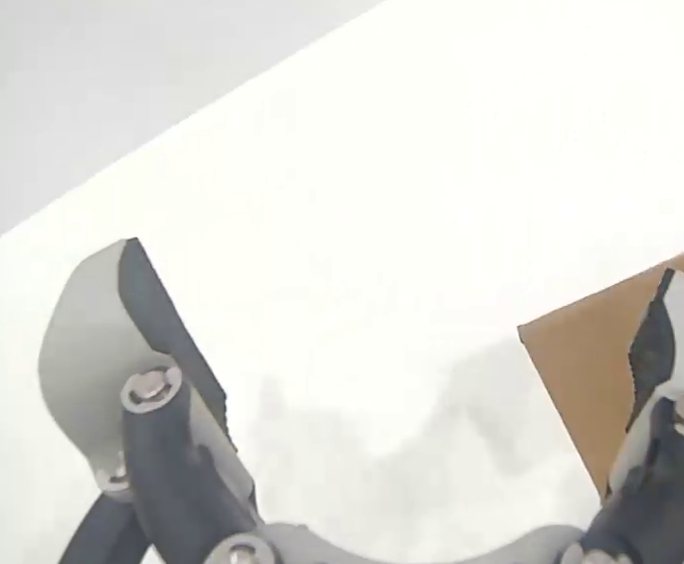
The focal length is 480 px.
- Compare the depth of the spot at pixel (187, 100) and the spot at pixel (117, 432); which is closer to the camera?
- the spot at pixel (117, 432)
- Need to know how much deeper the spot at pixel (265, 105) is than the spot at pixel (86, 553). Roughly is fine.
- 29 cm
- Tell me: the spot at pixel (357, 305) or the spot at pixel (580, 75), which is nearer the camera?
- the spot at pixel (357, 305)
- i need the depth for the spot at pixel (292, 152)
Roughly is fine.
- 37 cm
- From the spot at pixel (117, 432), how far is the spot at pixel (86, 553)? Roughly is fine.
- 2 cm
